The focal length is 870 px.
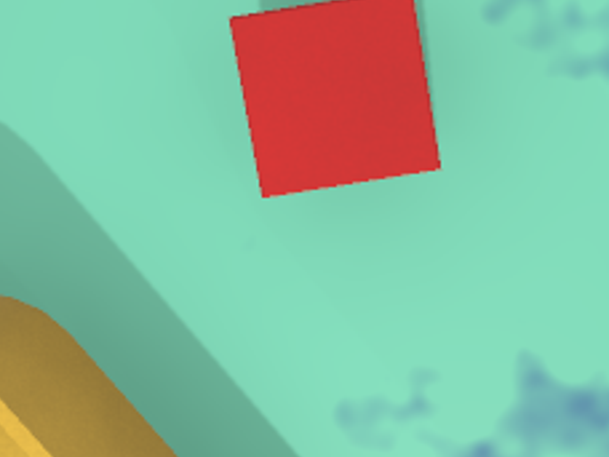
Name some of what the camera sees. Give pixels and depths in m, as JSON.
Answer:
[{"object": "block", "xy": [335, 92], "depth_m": 0.145}]

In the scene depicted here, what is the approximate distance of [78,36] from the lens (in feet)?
0.593

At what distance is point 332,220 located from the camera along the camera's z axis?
0.598 feet

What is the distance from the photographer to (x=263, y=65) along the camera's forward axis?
146 mm

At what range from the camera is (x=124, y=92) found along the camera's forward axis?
182 millimetres
